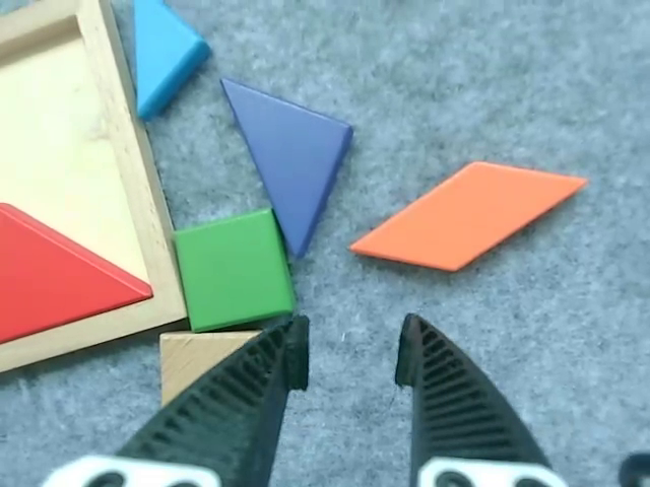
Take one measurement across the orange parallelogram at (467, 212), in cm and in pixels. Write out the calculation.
Real size: about 2.7 cm
Opposite edges: (445, 180), (491, 248)
Size in the image = sqrt((491 - 445)^2 + (248 - 180)^2) = 82 px
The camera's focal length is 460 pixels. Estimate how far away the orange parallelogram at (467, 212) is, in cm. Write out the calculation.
Distance from the camera = focal length * real size / size in the image = 460 * 2.7 / 82 = 15.1 cm
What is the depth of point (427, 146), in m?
0.159
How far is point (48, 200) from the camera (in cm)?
17.1
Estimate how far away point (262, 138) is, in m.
0.157
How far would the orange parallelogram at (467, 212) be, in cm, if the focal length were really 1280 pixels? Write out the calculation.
Distance from the camera = focal length * real size / size in the image = 1280 * 2.7 / 82 = 42.1 cm
